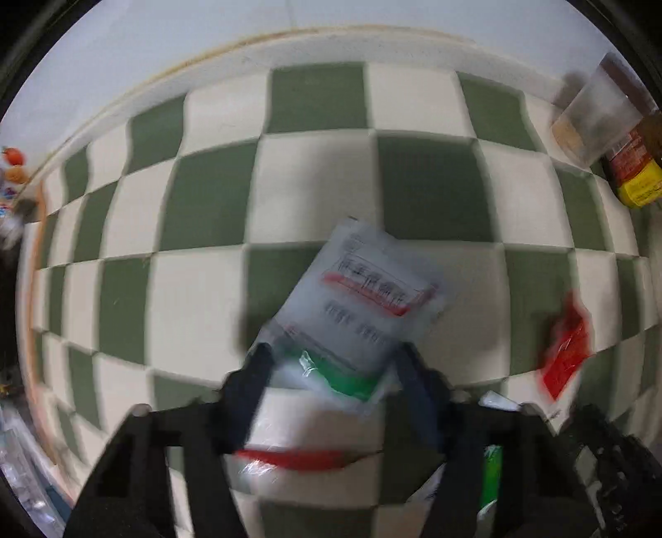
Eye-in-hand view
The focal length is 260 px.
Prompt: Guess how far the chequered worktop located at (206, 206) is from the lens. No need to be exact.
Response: Looking through the camera, the chequered worktop located at (206, 206) is about 137mm away.

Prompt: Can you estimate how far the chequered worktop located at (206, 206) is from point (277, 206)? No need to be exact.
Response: The straight-line distance between point (277, 206) and the chequered worktop located at (206, 206) is 47mm.

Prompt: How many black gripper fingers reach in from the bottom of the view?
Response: Two fingers

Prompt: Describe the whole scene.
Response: A green and white chequered surface fills most of a wide-angle view, with a white and green packet lying near the middle between two dark gripper fingers. A small red packet lies to the right, a long red object lies near the bottom, and a clear container sits by a red and yellow item at the upper right. Other items clutter the left edge.

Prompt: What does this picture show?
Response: It shows a dark two-fingered gripper over a chequered surface, reaching towards a white and green packet with other small items scattered around.

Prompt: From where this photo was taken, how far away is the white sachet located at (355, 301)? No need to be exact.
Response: The white sachet located at (355, 301) lies at roughly 118mm from the camera.

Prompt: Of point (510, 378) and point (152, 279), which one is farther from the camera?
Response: Seen from the camera, of point (152, 279) and point (510, 378) the further one is point (152, 279).

